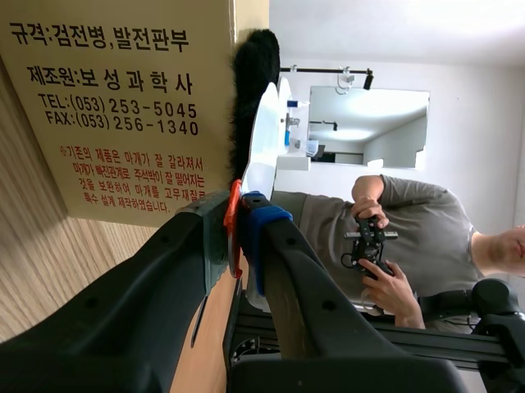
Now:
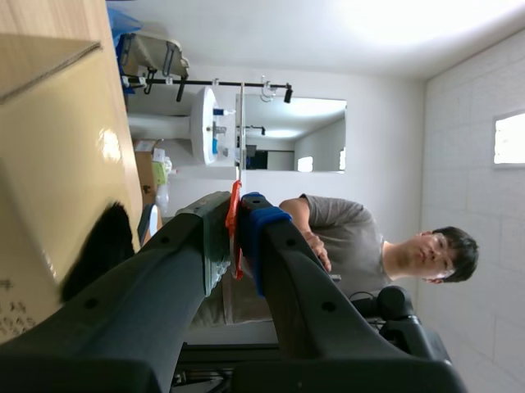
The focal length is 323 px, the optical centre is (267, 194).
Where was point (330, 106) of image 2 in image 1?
[409, 101]
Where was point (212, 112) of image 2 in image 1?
[286, 104]
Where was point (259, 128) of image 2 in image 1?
[331, 124]
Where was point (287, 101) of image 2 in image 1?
[366, 88]
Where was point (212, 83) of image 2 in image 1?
[290, 69]
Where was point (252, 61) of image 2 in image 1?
[329, 52]
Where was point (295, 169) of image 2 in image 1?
[365, 166]
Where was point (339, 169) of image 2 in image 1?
[414, 167]
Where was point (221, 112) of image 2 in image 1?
[295, 104]
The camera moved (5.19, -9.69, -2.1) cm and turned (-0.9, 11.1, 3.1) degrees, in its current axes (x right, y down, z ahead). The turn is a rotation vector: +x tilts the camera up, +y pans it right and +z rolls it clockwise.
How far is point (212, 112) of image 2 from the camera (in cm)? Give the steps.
In image 1: (286, 104)
Lens distortion: small
With the camera's turn undone = (286, 104) rotated by (0.9, -11.1, -3.1) degrees = (218, 98)
Disparity in y = 98 - 112 = -14 px
Pixels from centre = 98 - 194 = -96 px
Depth = (focal length × move down - pixels from centre × move ahead) / disparity = (323 × (-9.69) - (-96) × (-2.1)) / (-14) = (-3129.87 - 201.6) / (-14) = -3331.47 / (-14) = 238.0 cm
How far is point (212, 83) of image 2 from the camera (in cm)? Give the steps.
In image 1: (290, 69)
Lens distortion: small
With the camera's turn undone = (290, 69) rotated by (0.9, -11.1, -3.1) degrees = (220, 63)
Disparity in y = 63 - 83 = -20 px
Pixels from centre = 63 - 194 = -131 px
Depth = (focal length × move down - pixels from centre × move ahead) / disparity = (323 × (-9.69) - (-131) × (-2.1)) / (-20) = (-3129.87 - 275.1) / (-20) = -3404.97 / (-20) = 170.2 cm
